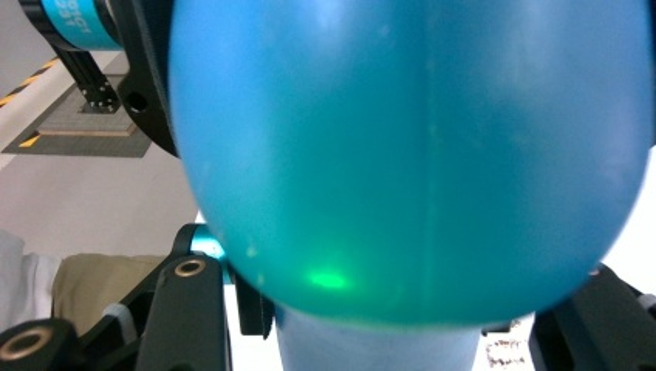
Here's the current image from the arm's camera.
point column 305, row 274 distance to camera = 2.2 in
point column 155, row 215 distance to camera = 43.0 in
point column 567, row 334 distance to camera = 2.4 in
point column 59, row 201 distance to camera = 44.2 in
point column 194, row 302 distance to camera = 2.5 in
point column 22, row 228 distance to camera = 41.7 in
